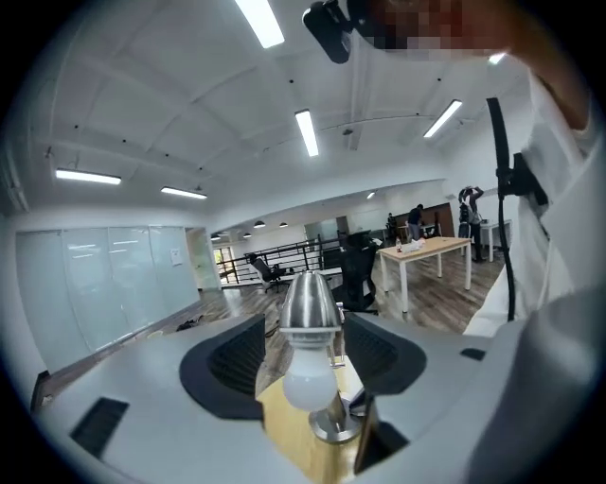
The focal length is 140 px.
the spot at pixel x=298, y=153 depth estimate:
374 centimetres
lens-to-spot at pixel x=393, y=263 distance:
358 centimetres
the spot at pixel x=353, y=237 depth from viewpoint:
128 centimetres
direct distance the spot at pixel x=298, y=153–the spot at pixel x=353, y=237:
361 centimetres
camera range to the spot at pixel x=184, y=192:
263 centimetres
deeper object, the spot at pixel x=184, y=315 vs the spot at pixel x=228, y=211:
The spot at pixel x=228, y=211
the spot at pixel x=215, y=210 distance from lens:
447 centimetres
